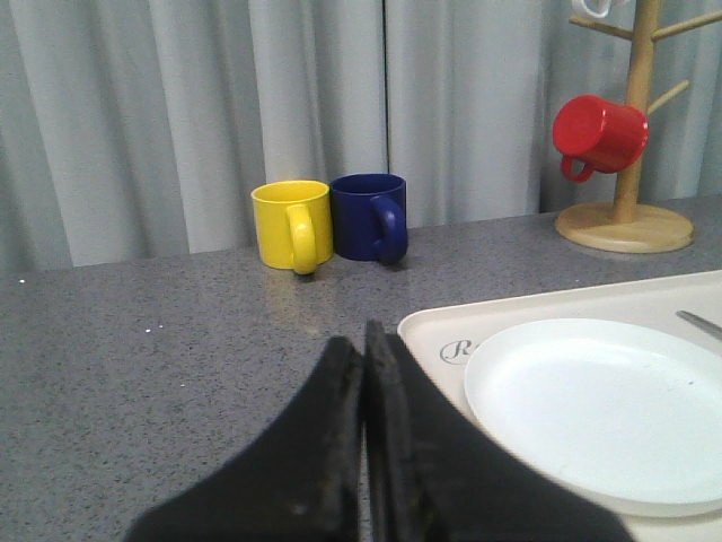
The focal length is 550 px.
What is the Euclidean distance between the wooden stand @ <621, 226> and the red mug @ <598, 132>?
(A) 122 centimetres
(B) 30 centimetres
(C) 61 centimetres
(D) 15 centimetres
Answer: D
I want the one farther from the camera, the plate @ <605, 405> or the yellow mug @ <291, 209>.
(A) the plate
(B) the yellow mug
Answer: B
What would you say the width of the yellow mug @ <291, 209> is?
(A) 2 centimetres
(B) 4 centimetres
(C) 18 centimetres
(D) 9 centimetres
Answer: D
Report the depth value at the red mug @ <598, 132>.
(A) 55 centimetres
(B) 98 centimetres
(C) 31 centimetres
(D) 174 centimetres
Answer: A
